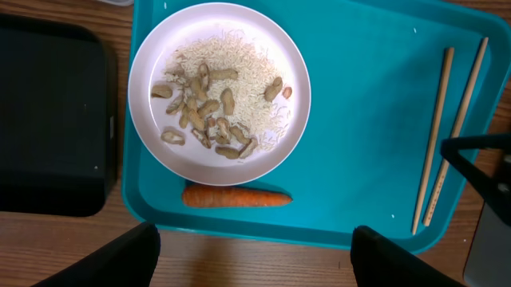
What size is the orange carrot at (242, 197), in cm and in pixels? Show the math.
Physical size ≈ 12.7 cm
Opposite edges: (182, 194), (290, 201)
Size in the image = √((290 - 182)² + (201 - 194)²) = 108 px
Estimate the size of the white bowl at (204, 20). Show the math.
Physical size ≈ 18.5 cm
Opposite edges: (154, 29), (284, 159)
Size in the image = √((284 - 154)² + (159 - 29)²) = 184 px
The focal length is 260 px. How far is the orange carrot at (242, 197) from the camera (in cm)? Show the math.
Depth = focal length · physical size / size in the image = 260 · 12.7 / 108 = 30.6 cm
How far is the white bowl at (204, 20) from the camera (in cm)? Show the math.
Depth = focal length · physical size / size in the image = 260 · 18.5 / 184 = 26.1 cm
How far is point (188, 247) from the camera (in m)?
0.332
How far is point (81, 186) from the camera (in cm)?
29.6
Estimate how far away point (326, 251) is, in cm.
35.4
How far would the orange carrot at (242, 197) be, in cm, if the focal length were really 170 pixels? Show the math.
Depth = focal length · physical size / size in the image = 170 · 12.7 / 108 = 20.0 cm
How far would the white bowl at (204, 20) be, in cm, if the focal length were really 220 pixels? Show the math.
Depth = focal length · physical size / size in the image = 220 · 18.5 / 184 = 22.1 cm
